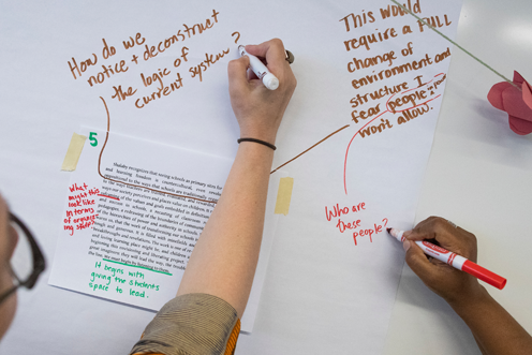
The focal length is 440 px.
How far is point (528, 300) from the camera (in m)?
0.416
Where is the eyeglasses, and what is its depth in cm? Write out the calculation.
Position in the image: (24, 260)
Endpoints: (20, 286), (25, 224)
Apparent size = sqrt((25 - 20)^2 + (286 - 224)^2) = 62 px
Real size ≈ 5.5 cm
Depth = focal length * real size / apparent size = 440 * 5.5 / 62 = 39.0 cm
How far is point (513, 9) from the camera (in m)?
0.420
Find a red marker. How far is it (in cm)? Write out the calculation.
Position in the image: (455, 261)
Endpoints: (386, 228), (505, 284)
Apparent size = sqrt((505 - 386)^2 + (284 - 228)^2) = 132 px
Real size ≈ 10.7 cm
Depth = focal length * real size / apparent size = 440 * 10.7 / 132 = 35.7 cm
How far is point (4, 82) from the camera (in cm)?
40.1
